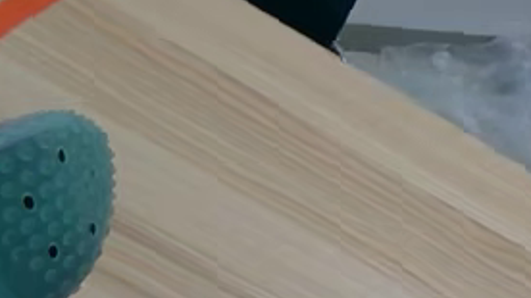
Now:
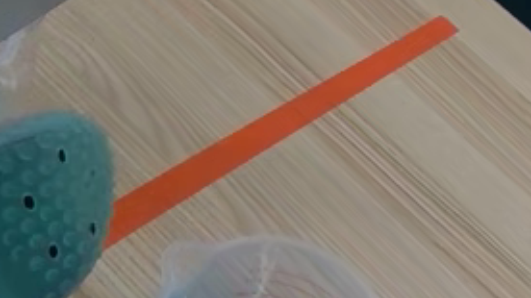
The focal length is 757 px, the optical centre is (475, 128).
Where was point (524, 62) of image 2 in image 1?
[178, 4]
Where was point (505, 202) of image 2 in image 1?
[152, 174]
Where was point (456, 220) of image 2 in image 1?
hidden
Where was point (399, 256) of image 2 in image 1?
out of view
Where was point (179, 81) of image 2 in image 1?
out of view
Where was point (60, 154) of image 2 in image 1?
on the gripper
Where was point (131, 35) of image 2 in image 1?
out of view
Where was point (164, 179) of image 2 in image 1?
out of view
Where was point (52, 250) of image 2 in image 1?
on the gripper
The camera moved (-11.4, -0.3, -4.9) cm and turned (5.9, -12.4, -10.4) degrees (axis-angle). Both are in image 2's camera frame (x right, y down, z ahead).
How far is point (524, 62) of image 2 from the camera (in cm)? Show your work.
In image 1: (178, 4)
Lens distortion: small
With the camera's turn undone = (178, 4) rotated by (-5.9, 12.4, 10.4) degrees = (375, 54)
Disparity in x = 375 − 524 = -149 px
Pixels from centre = 375 − 475 = -100 px
Depth = (focal length × move right − pixels from centre × move ahead) ÷ disparity = (757 × (-11.4) − (-100) × (-4.9)) ÷ (-149) = (-8629.8 − 490) ÷ (-149) = -9119.8 ÷ (-149) = 61.2 cm
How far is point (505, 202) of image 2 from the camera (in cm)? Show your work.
In image 1: (152, 174)
Lens distortion: small
With the camera's turn undone = (152, 174) rotated by (-5.9, 12.4, 10.4) degrees = (320, 206)
Disparity in x = 320 − 505 = -185 px
Pixels from centre = 320 − 475 = -155 px
Depth = (focal length × move right − pixels from centre × move ahead) ÷ disparity = (757 × (-11.4) − (-155) × (-4.9)) ÷ (-185) = (-8629.8 − 759.5) ÷ (-185) = -9389.3 ÷ (-185) = 50.8 cm
